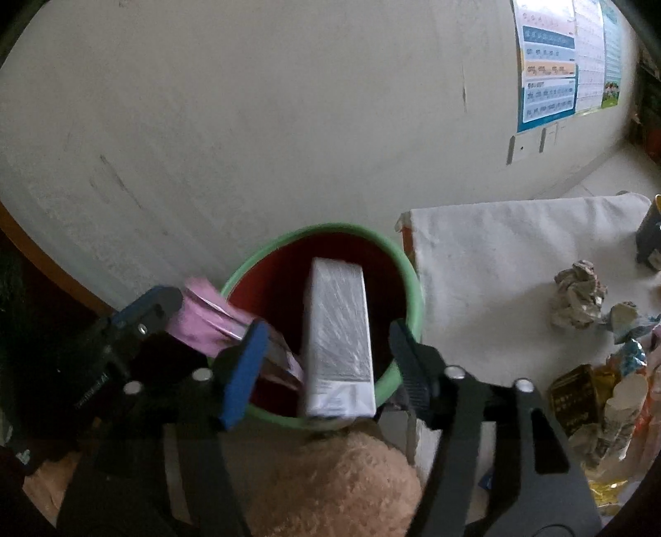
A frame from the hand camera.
(1) Tell me how far into the scene the white-clothed table seen at column 516, row 248 sits, measured from the camera. Answer not visible if you can't see it.
Solution: Estimated at 24.3 centimeters.
(2) At what distance from the camera does the surface at column 393, row 70 appear?
Solution: 29.7 centimeters.
